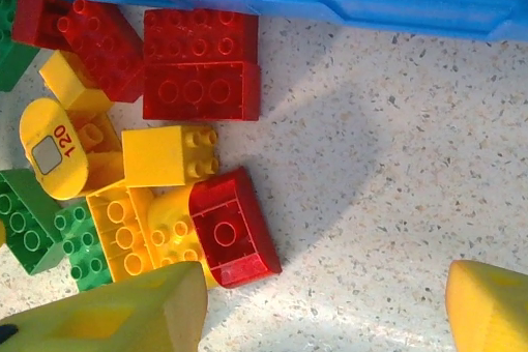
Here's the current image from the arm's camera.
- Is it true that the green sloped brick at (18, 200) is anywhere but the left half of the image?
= no
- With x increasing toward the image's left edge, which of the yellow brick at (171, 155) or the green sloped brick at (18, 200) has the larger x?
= the green sloped brick
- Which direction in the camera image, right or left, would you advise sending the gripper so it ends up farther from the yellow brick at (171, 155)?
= right
